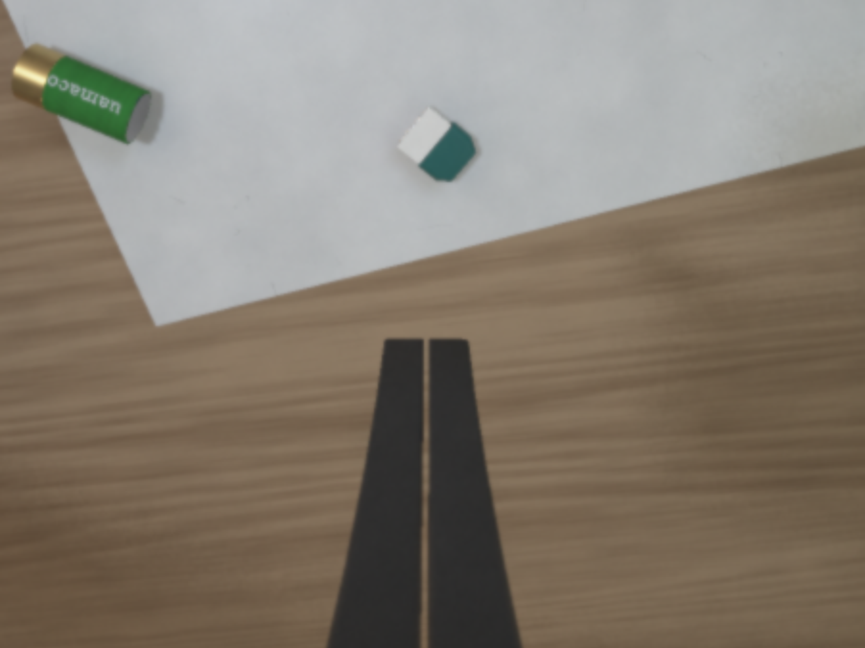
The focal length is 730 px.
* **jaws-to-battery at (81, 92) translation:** 6 inches left, 0 inches up, 8 inches forward
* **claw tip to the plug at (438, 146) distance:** 9 inches
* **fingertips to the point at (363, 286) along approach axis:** 9 inches
